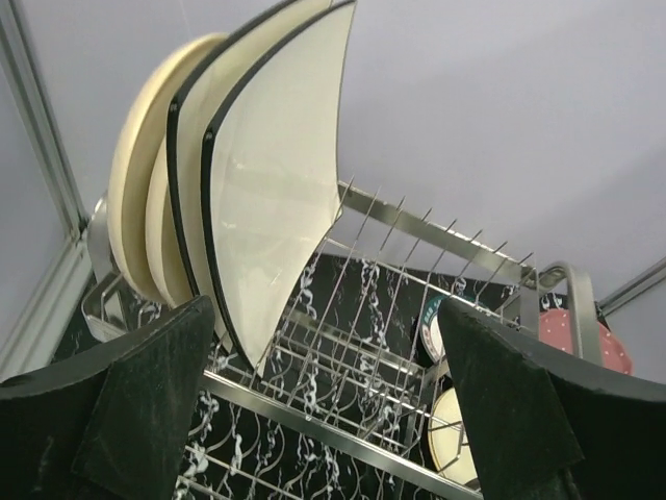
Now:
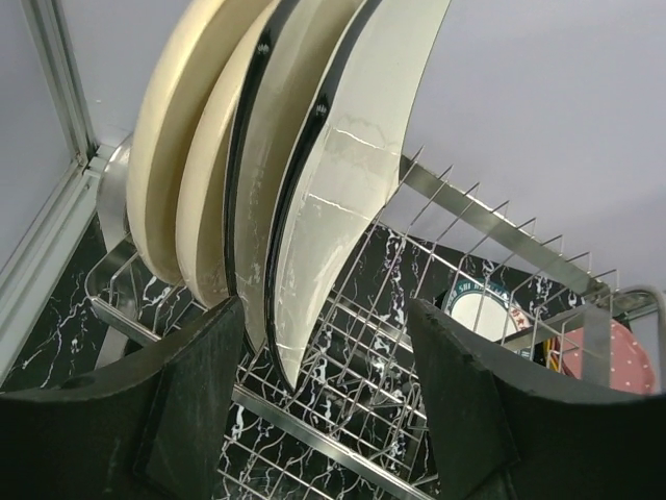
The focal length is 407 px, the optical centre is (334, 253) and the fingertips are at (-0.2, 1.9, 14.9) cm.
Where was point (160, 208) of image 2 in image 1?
[134, 239]
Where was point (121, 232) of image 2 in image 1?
[108, 266]
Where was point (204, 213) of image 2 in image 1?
[164, 232]
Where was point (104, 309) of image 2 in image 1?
[98, 325]
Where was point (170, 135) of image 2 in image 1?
[135, 180]
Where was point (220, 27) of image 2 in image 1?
[161, 103]
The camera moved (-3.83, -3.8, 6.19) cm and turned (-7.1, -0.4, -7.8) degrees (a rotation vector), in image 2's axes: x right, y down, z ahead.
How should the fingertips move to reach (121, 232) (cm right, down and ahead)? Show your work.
Match in image 1: (108, 266)
Lens distortion: small
Without the rotation = (108, 266) rotated by (7.1, 0.4, 7.8) degrees = (114, 185)
Disparity in y = 185 − 232 = -47 px
Pixels from centre = 185 − 253 = -68 px
Depth = (focal length × move down − pixels from centre × move ahead) / disparity = (407 × (-3.8) − (-68) × 6.19) / (-47) = (-1546.6 − (-420.92)) / (-47) = -1125.68 / (-47) = 24.0 cm
Right of the camera = (x − centre x) × depth / focal length = (121 − 334) × 24.0 / 407 = -12.6 cm
Down from the camera = (y − centre y) × depth / focal length = (232 − 253) × 24.0 / 407 = -1.2 cm
Offset = (right, down, depth) − fingertips = (-12.6, -1.2, 24.0) − (-0.2, 1.9, 14.9) = (-12.4, -3.1, 9.1) cm
Would the fingertips close on that exact spot? no
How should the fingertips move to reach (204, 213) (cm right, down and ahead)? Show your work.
Match in image 1: (164, 232)
Lens distortion: small
Without the rotation = (164, 232) rotated by (7.1, 0.4, 7.8) degrees = (172, 158)
Disparity in y = 158 − 213 = -55 px
Pixels from centre = 158 − 253 = -95 px
Depth = (focal length × move down − pixels from centre × move ahead) / disparity = (407 × (-3.8) − (-95) × 6.19) / (-55) = (-1546.6 − (-588.05)) / (-55) = -958.55 / (-55) = 17.4 cm
Right of the camera = (x − centre x) × depth / focal length = (204 − 334) × 17.4 / 407 = -5.6 cm
Down from the camera = (y − centre y) × depth / focal length = (213 − 253) × 17.4 / 407 = -1.7 cm
Offset = (right, down, depth) − fingertips = (-5.6, -1.7, 17.4) − (-0.2, 1.9, 14.9) = (-5.4, -3.6, 2.5) cm
Would the fingertips close on that exact spot? no
